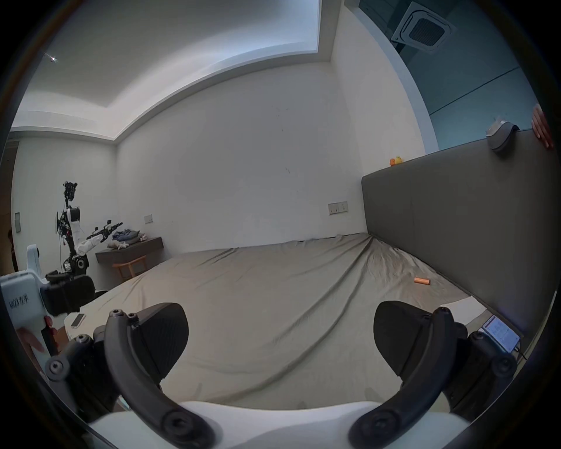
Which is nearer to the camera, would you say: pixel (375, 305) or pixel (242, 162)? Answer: pixel (375, 305)
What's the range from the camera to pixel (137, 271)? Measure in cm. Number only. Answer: 130
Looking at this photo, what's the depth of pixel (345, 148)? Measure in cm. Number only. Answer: 132
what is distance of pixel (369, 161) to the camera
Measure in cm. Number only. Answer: 117
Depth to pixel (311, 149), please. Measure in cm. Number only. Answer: 136
